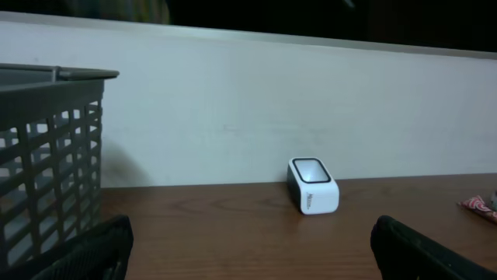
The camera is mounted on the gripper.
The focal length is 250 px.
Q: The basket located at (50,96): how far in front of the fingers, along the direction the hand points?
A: 0.137 meters
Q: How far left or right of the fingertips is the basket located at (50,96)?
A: Left by 0.170 meters
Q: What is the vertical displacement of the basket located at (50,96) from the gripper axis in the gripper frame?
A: Up by 0.012 meters
